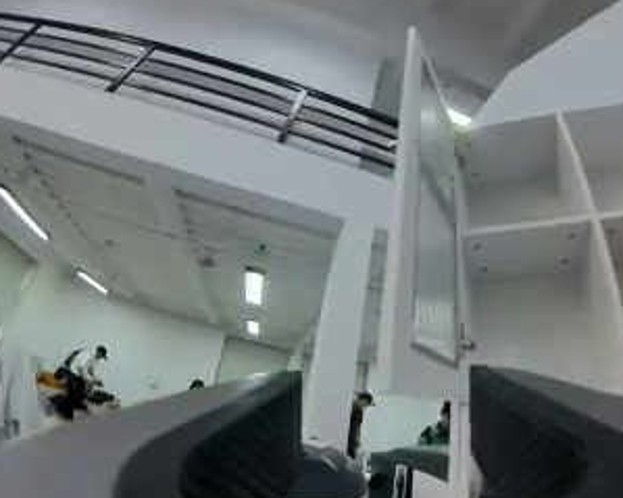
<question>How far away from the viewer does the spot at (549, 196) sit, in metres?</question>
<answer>0.717</answer>
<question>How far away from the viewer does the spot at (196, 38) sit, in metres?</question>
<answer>2.970</answer>
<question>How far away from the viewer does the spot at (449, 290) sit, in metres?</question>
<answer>0.460</answer>
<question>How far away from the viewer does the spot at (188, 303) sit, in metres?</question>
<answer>5.412</answer>
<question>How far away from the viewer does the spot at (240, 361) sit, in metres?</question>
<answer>5.998</answer>
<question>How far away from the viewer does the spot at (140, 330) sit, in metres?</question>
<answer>5.691</answer>
